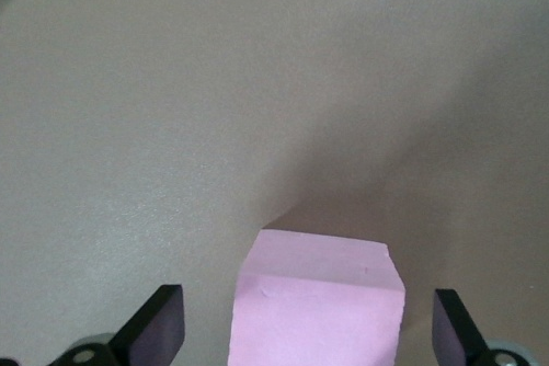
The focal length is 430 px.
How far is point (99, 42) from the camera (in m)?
0.205
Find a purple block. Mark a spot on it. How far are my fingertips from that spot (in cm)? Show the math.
Where the fingertips would meet: pixel (308, 309), depth ≈ 16.4 cm
Purple block: pixel (321, 298), depth ≈ 15.7 cm
Ahead = object depth − fingertip depth = 15.7 − 16.4 = -0.7 cm
Right of the fingertips ≈ 0.5 cm
Down from the fingertips ≈ -0.7 cm
Straight-line distance = √(ahead² + right² + down²) = √((-0.7)² + 0.5² + (-0.7)²) = 1.1 cm
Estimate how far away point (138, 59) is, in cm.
20.6
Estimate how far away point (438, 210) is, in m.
0.214
